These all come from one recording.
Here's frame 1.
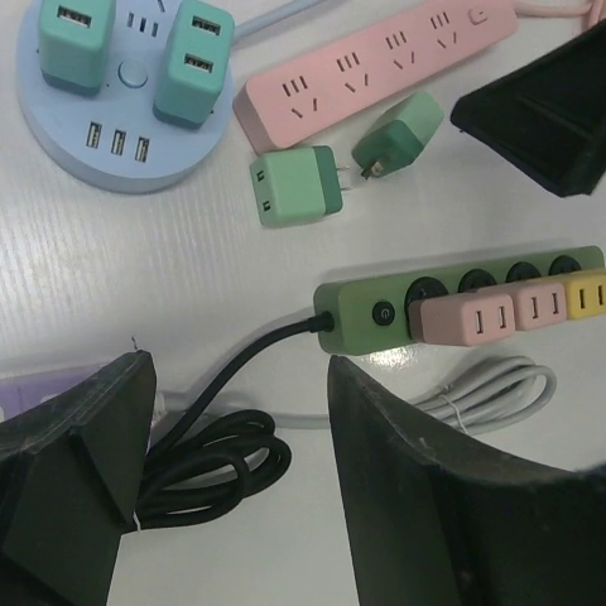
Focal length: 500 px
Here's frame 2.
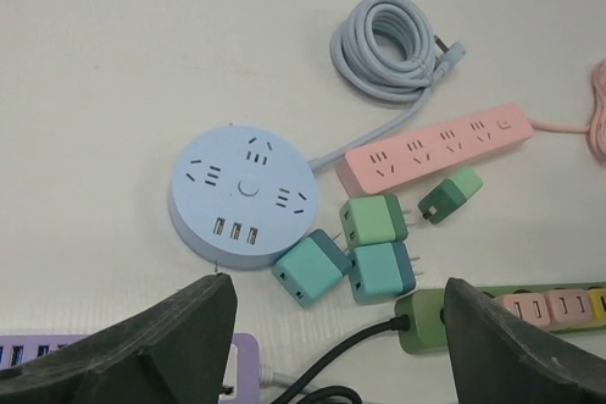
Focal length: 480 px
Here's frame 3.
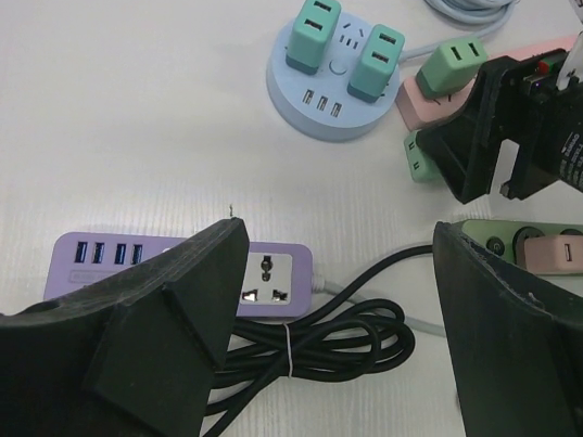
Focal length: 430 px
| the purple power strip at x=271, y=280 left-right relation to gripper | Left |
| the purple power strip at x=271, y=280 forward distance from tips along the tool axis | 0.044 m |
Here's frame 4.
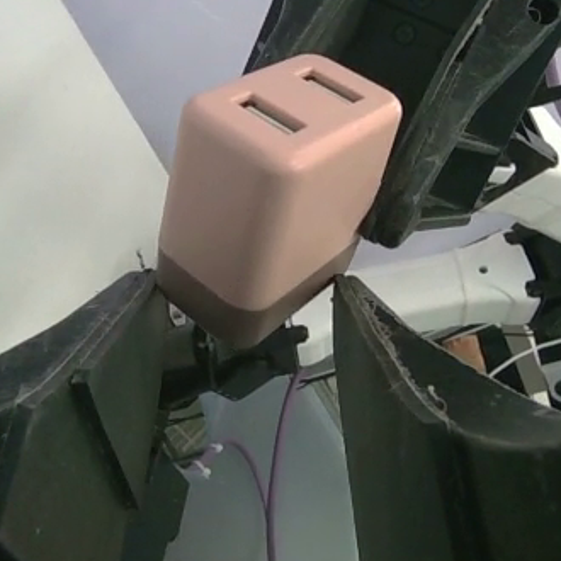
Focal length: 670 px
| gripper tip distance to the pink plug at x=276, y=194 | 0.050 m |
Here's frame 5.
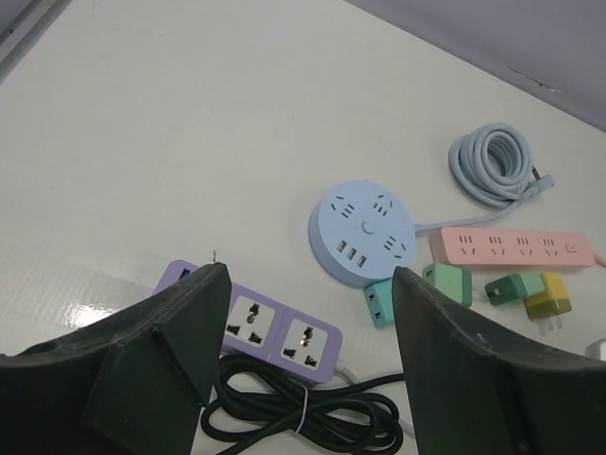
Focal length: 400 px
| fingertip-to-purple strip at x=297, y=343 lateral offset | 0.016 m to the left |
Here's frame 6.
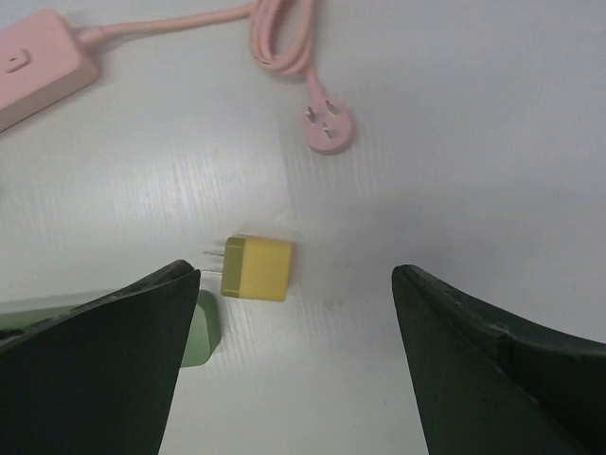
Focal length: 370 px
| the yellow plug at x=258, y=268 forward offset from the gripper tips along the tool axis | 0.056 m |
